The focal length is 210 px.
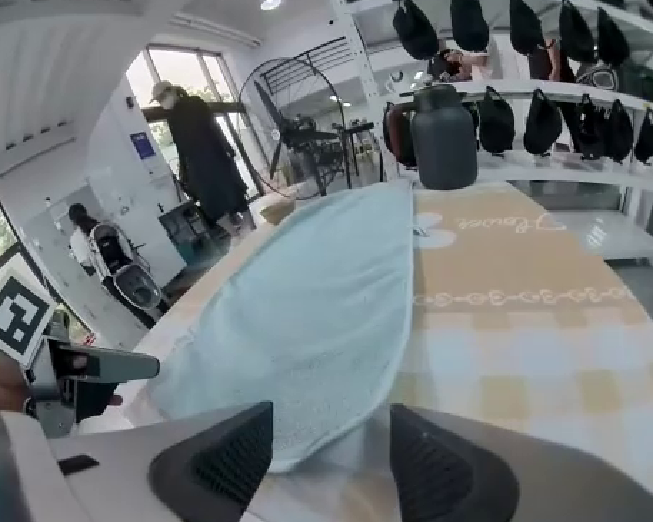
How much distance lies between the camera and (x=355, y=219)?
0.441 metres

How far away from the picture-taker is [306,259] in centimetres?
34.8

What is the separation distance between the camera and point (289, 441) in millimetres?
119

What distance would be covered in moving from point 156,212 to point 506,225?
12.691 ft

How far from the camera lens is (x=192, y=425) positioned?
0.056 m

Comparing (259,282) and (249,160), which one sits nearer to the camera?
(259,282)

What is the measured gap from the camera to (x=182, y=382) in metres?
0.197

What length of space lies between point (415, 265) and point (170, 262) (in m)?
3.318

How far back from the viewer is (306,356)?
0.178 metres

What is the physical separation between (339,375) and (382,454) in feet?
0.221

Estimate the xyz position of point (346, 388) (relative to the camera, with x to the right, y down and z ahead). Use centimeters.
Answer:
(1.5, 9.4, 14.1)

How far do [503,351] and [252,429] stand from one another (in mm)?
171

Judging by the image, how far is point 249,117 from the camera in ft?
17.643

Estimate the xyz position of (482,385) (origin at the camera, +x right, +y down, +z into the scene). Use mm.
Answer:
(105, 79, 109)

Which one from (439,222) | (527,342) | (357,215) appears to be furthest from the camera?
(357,215)

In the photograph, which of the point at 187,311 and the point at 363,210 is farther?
the point at 363,210

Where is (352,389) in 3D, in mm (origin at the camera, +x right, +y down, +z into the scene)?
(19, 94, 139)

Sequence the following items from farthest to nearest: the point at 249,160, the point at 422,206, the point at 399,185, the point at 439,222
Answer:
the point at 249,160 → the point at 399,185 → the point at 422,206 → the point at 439,222

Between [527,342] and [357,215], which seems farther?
[357,215]

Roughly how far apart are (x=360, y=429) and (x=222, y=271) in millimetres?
454

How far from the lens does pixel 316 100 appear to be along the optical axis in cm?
477.9

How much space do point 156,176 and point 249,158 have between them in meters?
2.756

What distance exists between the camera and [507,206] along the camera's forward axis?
303 millimetres
